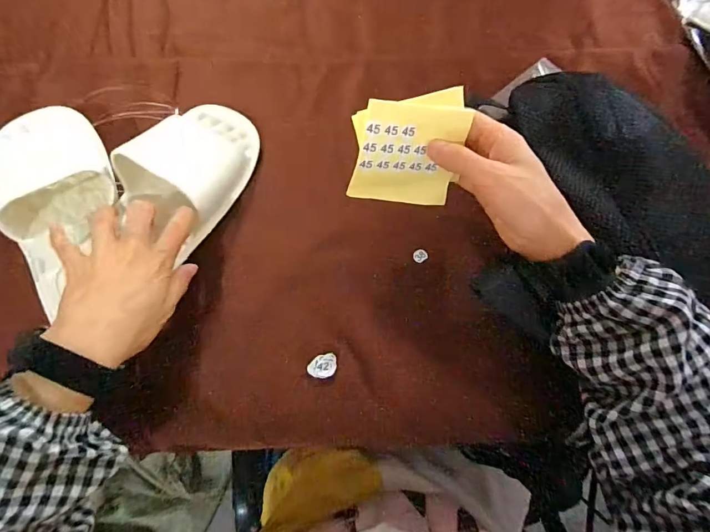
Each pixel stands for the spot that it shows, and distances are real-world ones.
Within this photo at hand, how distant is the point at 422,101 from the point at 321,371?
0.228 metres

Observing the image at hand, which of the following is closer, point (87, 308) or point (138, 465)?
point (87, 308)

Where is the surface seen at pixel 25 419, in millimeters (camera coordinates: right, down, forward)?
(-200, 93, 250)

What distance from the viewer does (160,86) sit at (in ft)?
1.497

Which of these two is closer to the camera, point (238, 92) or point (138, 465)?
point (238, 92)

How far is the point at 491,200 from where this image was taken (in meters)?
0.309

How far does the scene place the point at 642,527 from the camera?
300mm

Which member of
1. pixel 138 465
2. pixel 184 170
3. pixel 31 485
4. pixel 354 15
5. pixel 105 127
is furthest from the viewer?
pixel 138 465

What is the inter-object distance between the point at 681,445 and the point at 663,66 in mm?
402

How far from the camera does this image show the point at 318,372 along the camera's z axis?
13.60 inches

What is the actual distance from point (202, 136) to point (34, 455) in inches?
11.48

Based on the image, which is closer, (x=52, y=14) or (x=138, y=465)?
(x=52, y=14)

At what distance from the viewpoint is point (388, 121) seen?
30.1cm

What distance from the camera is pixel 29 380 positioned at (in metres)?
0.262

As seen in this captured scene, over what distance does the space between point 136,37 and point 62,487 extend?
0.461 m

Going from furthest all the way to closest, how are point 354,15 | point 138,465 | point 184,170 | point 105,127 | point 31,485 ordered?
point 138,465, point 354,15, point 105,127, point 184,170, point 31,485

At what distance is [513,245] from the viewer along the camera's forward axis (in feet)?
1.068

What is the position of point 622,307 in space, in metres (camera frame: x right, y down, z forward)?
(0.180, 0.028, 0.277)

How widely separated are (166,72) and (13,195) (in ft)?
0.664

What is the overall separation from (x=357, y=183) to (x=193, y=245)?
169 millimetres

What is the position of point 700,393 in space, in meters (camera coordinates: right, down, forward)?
(0.236, 0.087, 0.282)

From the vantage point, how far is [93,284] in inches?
12.01

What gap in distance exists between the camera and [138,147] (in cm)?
36.8
